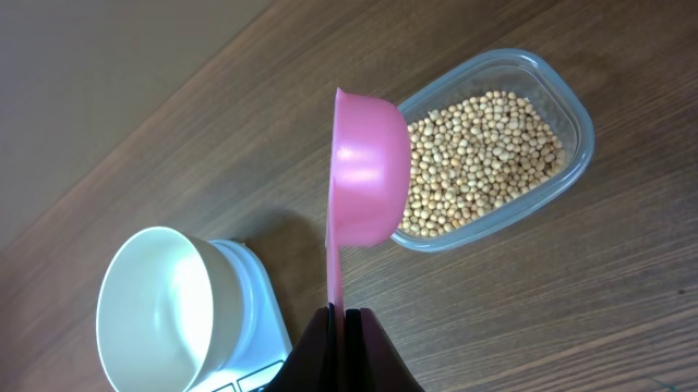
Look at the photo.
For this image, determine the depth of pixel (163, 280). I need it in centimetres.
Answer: 40.3
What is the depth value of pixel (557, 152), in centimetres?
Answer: 26.3
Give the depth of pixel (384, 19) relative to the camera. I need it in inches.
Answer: 15.5
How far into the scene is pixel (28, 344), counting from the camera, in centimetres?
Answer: 61.1
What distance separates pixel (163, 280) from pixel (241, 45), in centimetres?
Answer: 32.8
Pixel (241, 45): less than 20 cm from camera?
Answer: no
